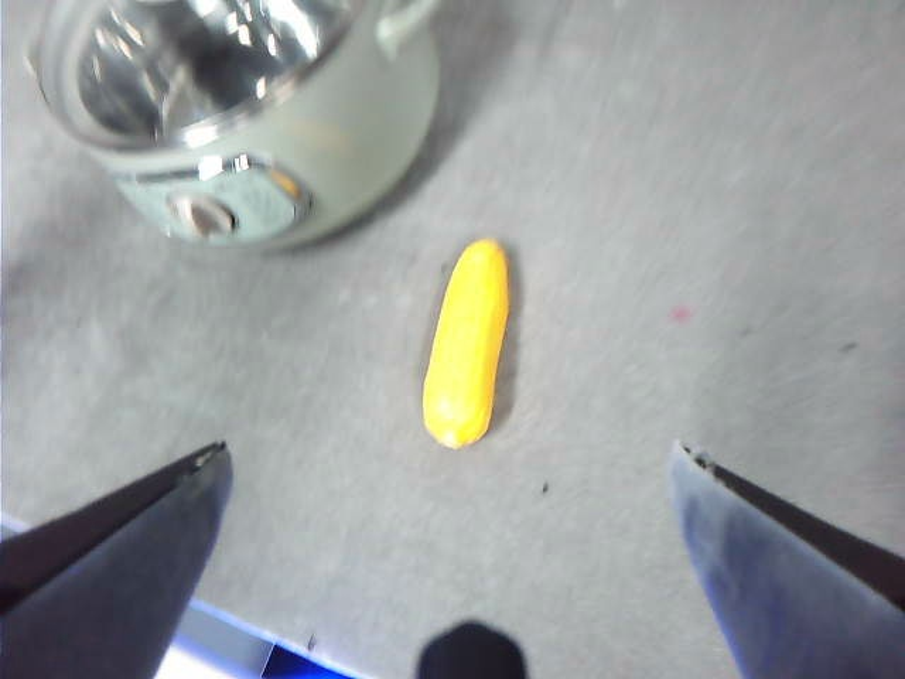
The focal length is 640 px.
How far must you still advance to be level with the corn? No need to be exact. Answer in a sentence. The forward distance from the fingertips along the gripper's pointing direction to the corn is 23 centimetres.
